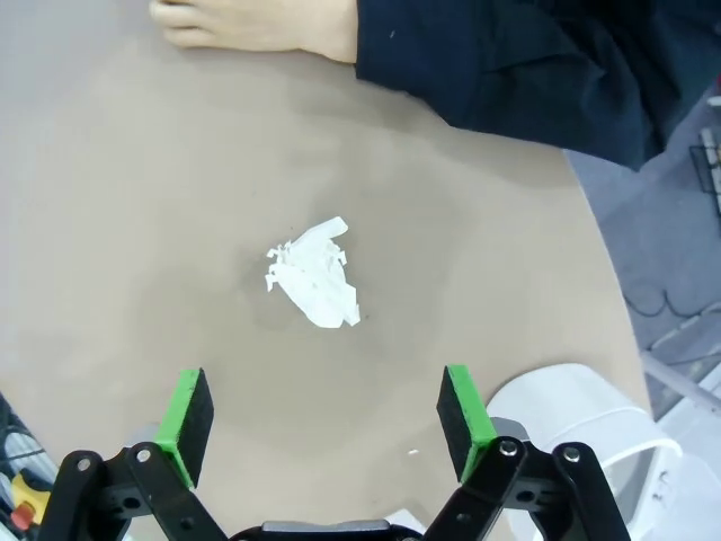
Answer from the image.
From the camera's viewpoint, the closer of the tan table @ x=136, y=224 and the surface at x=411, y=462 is the tan table @ x=136, y=224.
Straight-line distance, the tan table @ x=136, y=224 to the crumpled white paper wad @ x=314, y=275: 0.15m.
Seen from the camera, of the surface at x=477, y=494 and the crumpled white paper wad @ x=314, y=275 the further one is the crumpled white paper wad @ x=314, y=275.
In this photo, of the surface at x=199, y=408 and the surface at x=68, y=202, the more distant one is the surface at x=68, y=202.
